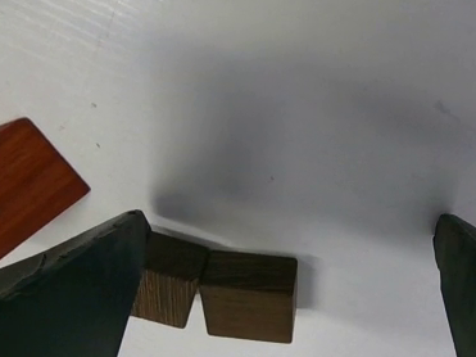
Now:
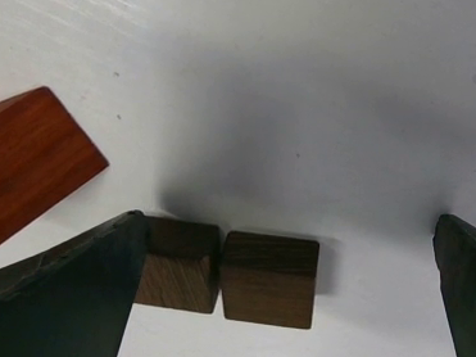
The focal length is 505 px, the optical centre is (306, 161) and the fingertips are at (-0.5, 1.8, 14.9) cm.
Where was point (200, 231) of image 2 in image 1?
[186, 248]
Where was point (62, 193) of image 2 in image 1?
[44, 219]
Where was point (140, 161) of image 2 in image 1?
[120, 185]
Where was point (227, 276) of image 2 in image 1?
[207, 295]
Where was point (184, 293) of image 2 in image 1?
[168, 309]
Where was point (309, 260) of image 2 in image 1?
[286, 277]
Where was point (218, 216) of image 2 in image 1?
[204, 232]
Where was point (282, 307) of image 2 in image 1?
[263, 323]
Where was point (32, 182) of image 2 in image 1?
[15, 210]
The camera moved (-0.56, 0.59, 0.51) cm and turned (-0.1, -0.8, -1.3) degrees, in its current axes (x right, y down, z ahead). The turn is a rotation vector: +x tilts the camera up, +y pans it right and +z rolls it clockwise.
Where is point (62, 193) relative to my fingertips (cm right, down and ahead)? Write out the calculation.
In image 1: (44, 219)
Lens distortion: small
Corrected for the turn = (44, 219) rotated by (0.1, 0.8, 1.3) degrees = (52, 212)
Shift in y = 212 - 193 = 19 px
Pixels from centre = 212 - 161 = 51 px
Depth = (focal length × move down - pixels from centre × move ahead) / shift = (505 × 0.59 - 51 × 0.51) / 19 = (297.95 - 26.01) / 19 = 271.94 / 19 = 14.3 cm
Right of the camera = (x - centre x) × depth / focal length = (62 - 306) × 14.3 / 505 = -6.9 cm
Down from the camera = (y - centre y) × depth / focal length = (193 - 161) × 14.3 / 505 = 0.9 cm
Offset = (right, down, depth) - fingertips = (-6.9, 0.9, 14.3) - (-0.5, 1.8, 14.9) = (-6.4, -0.9, -0.6) cm
Would the fingertips close on that exact spot? no
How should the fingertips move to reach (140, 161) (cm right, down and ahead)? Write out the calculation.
In image 1: (120, 185)
Lens distortion: small
Corrected for the turn = (120, 185) rotated by (0.1, 0.8, 1.3) degrees = (127, 180)
Shift in y = 180 - 161 = 19 px
Pixels from centre = 180 - 161 = 19 px
Depth = (focal length × move down - pixels from centre × move ahead) / shift = (505 × 0.59 - 19 × 0.51) / 19 = (297.95 - 9.69) / 19 = 288.26 / 19 = 15.2 cm
Right of the camera = (x - centre x) × depth / focal length = (140 - 306) × 15.2 / 505 = -5.0 cm
Down from the camera = (y - centre y) × depth / focal length = (161 - 161) × 15.2 / 505 = 0.0 cm
Offset = (right, down, depth) - fingertips = (-5.0, 0.0, 15.2) - (-0.5, 1.8, 14.9) = (-4.5, -1.8, 0.3) cm
Would the fingertips close on that exact spot? no
